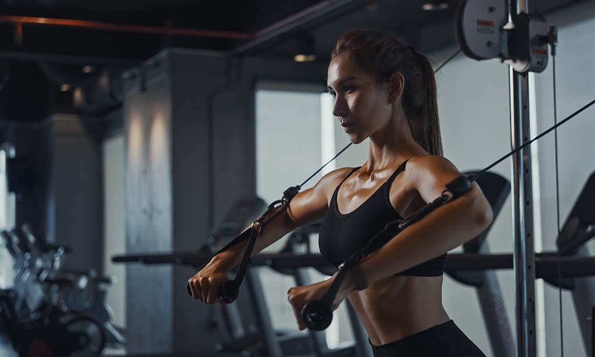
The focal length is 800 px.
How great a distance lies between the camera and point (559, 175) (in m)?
2.29

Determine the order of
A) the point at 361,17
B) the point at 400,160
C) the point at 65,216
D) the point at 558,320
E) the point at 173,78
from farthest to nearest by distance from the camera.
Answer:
the point at 65,216 > the point at 173,78 > the point at 361,17 > the point at 558,320 > the point at 400,160

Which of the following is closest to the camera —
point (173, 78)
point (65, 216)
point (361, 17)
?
point (361, 17)

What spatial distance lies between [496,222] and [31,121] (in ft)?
29.1

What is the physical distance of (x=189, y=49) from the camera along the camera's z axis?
718cm

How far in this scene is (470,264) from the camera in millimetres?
2807

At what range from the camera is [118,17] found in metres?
7.43

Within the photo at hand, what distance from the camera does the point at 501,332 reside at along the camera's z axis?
330 centimetres

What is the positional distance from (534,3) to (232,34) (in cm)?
287

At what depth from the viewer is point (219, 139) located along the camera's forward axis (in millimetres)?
7273

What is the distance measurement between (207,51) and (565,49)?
16.8 feet

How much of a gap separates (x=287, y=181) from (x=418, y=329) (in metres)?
6.18

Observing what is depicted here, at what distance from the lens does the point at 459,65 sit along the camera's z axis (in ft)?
19.4

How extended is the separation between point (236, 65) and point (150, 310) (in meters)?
2.40

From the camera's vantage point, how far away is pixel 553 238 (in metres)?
4.60

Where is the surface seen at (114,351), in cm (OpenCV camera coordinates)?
(-201, 189, 875)

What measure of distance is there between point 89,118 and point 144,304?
4.97 m

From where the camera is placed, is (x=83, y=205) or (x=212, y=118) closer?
(x=212, y=118)

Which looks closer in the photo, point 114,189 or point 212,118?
point 212,118

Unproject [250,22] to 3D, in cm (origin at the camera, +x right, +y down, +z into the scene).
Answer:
(-41, -136, 700)

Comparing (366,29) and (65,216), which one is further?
(65,216)

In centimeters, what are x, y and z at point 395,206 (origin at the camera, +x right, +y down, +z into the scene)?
(17, 5, 137)

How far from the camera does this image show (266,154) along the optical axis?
24.6ft
